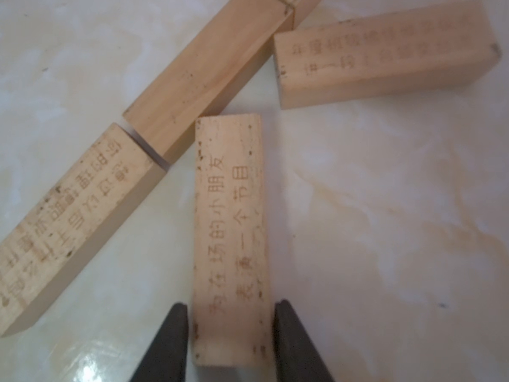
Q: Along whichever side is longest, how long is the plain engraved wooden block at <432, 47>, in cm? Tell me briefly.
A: Physically, the plain engraved wooden block at <432, 47> is about 7.6 centimetres in length.
